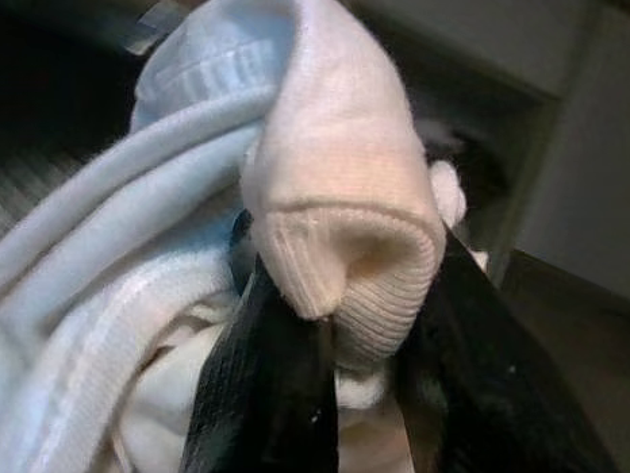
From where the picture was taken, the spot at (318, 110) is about 6.6 cm away.
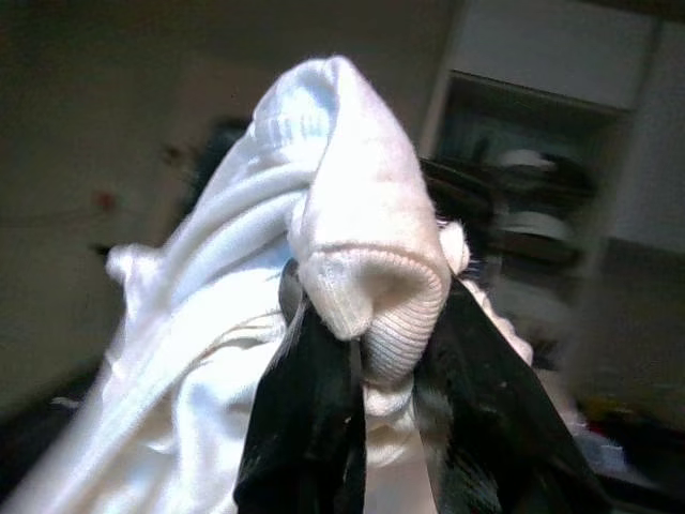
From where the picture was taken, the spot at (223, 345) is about 10.4 cm away.
